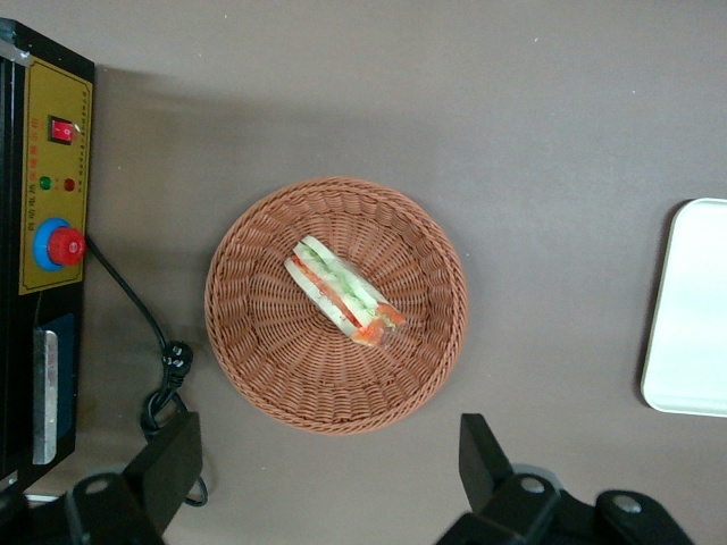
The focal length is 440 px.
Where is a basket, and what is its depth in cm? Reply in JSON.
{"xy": [260, 341], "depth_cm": 53.9}
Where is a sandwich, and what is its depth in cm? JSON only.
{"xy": [340, 290], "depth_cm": 45.4}
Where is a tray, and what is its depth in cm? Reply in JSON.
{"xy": [693, 305], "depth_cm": 53.7}
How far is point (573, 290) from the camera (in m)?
0.540
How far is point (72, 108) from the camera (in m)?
0.471
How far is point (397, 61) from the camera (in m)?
0.509
